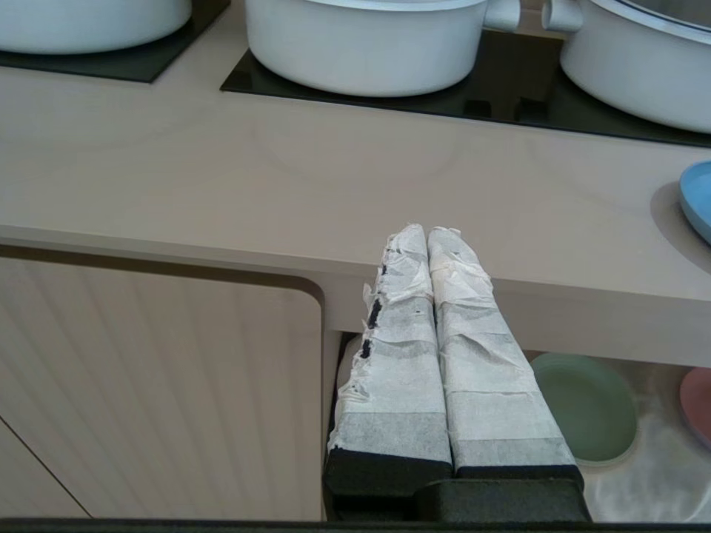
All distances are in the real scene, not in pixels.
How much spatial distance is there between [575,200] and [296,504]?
1.912 ft

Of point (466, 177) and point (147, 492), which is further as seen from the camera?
point (147, 492)

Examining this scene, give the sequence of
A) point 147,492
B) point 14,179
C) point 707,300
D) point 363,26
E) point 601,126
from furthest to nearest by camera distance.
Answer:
point 147,492, point 601,126, point 363,26, point 14,179, point 707,300

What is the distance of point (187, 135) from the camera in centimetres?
51.7

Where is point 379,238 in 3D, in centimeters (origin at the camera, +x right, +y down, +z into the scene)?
(2.1, -2.4, 41.2)

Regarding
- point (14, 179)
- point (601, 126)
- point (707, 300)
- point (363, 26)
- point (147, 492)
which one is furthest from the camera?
point (147, 492)

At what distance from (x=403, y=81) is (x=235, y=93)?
0.202 metres

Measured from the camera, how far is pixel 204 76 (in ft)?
2.037

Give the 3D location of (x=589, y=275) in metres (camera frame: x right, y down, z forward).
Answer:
(0.196, 0.008, 0.394)

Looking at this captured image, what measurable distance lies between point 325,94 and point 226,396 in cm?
37.7

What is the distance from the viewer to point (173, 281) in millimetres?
421

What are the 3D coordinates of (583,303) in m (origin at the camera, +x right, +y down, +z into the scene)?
(0.195, 0.032, 0.402)

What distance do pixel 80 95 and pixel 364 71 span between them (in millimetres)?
321

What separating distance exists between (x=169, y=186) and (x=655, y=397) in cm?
80.8

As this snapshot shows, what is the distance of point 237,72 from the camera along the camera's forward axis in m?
0.630

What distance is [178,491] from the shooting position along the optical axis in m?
0.725

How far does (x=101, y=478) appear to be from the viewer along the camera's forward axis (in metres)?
0.719

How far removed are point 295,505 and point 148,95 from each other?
0.598m

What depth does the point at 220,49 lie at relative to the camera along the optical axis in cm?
68.6

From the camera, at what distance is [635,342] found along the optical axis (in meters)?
0.438

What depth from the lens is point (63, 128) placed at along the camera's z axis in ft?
1.675

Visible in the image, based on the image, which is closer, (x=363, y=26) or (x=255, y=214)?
(x=255, y=214)

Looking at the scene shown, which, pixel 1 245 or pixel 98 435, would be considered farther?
pixel 98 435
